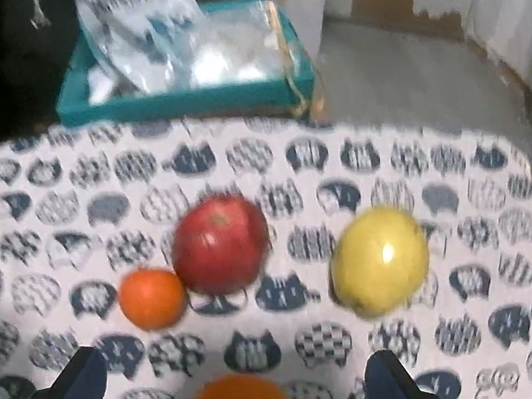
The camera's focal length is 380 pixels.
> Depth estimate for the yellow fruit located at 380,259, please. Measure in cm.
23.0 cm
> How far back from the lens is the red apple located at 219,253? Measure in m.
0.245 m
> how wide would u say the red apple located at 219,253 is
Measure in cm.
6.6 cm
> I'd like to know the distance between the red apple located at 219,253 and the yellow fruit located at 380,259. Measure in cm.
10.5 cm
